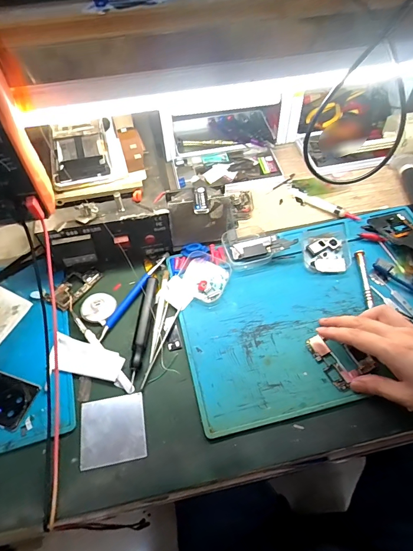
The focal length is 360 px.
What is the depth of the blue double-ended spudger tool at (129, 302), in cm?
47.1
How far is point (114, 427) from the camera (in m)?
0.382
